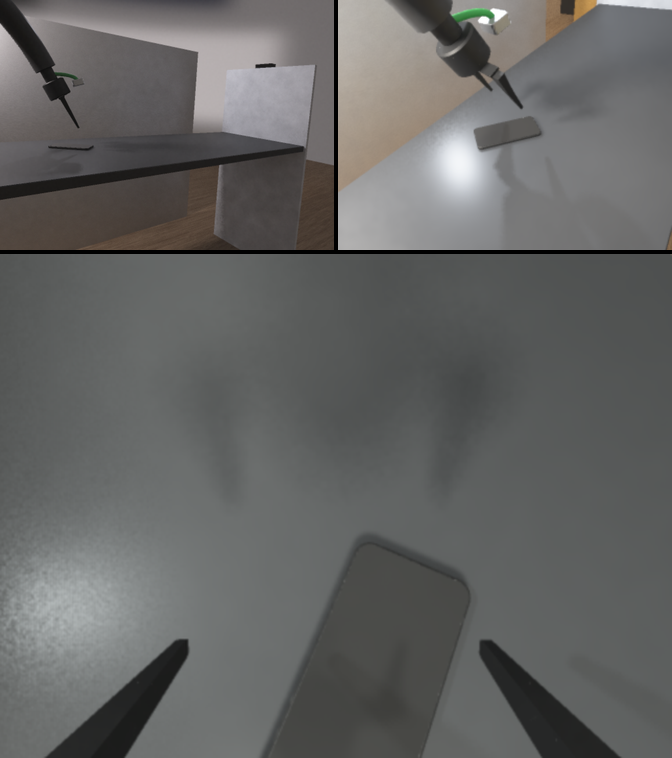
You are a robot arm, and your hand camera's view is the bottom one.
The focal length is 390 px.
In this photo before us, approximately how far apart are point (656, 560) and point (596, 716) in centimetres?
10.4

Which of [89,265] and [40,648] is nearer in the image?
[40,648]

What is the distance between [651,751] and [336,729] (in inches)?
6.74

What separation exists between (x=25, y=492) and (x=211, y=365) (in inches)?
5.57

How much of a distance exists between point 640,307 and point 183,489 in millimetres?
378

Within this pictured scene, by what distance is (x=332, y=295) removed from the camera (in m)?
0.301

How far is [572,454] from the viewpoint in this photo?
0.266m

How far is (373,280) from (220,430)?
0.570 feet

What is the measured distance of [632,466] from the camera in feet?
0.870

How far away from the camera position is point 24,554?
0.743ft

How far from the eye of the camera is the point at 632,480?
10.30 inches

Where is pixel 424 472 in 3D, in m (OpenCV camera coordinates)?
(0.058, -0.022, 0.256)

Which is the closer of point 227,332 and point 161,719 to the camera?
point 161,719

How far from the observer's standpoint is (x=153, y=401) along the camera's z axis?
264 mm

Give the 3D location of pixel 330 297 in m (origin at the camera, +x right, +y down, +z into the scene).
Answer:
(-0.004, -0.160, 0.301)

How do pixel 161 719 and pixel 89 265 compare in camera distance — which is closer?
pixel 161 719

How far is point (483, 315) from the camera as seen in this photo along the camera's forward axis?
30.2 centimetres

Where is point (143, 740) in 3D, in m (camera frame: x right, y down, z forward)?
(-0.099, 0.120, 0.199)

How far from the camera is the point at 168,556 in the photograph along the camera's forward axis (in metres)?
0.230

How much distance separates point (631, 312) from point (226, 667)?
1.293 feet

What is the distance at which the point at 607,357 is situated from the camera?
0.295m
